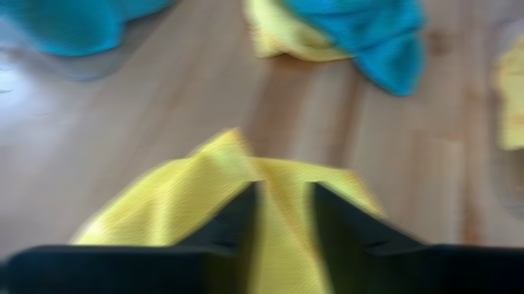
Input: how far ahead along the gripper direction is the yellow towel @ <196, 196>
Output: about 4.0 cm
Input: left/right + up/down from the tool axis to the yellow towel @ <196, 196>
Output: 4.9 cm to the left, 2.3 cm down
